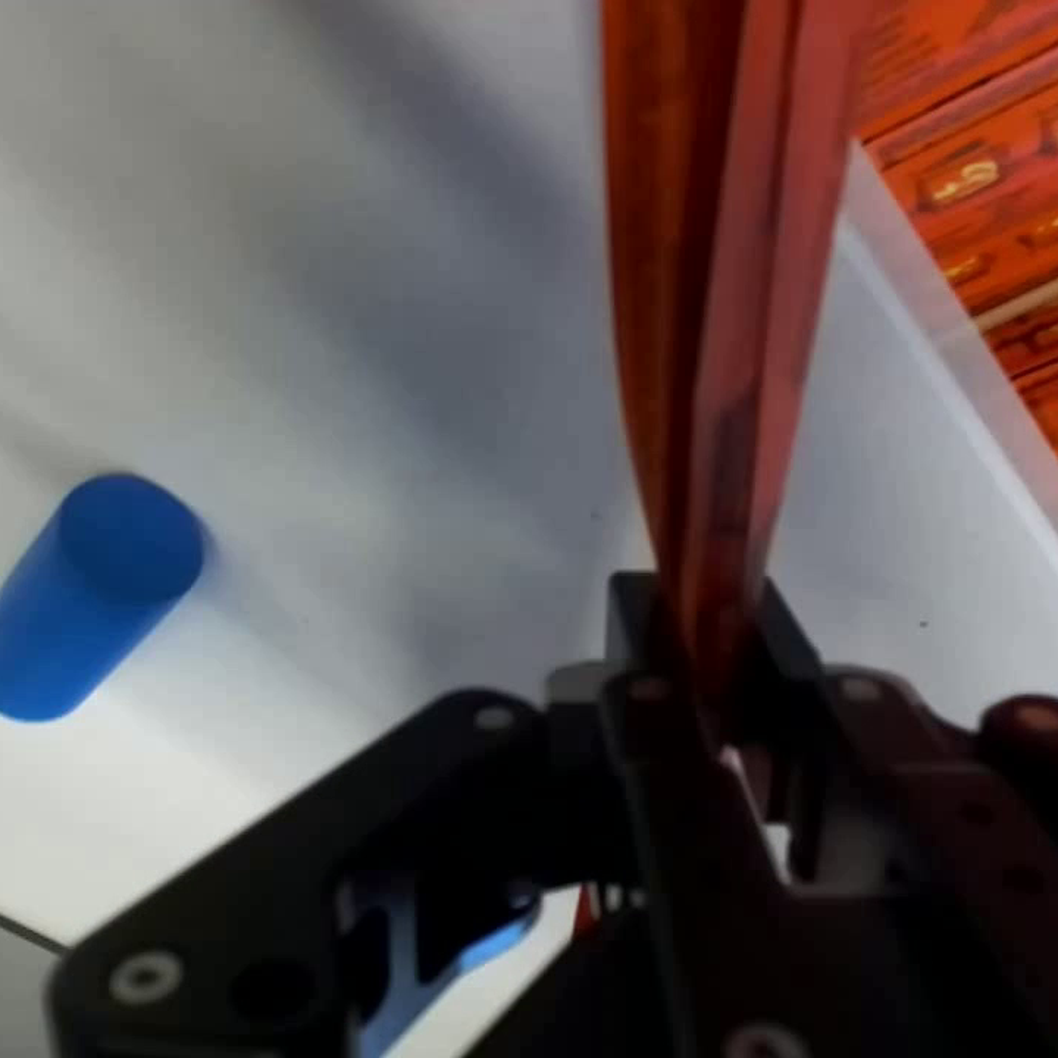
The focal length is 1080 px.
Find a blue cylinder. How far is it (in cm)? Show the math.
Position in the image: (109, 567)
Opposite edges: (23, 555), (134, 644)
Apparent size = sqrt((134 - 23)^2 + (644 - 555)^2) = 142 px
True size: about 2.7 cm
Distance from the camera = focal length * true size / apparent size = 1080 * 2.7 / 142 = 20.5 cm
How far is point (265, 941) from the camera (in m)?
0.088
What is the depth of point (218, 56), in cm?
15.3
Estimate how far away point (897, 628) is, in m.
0.211
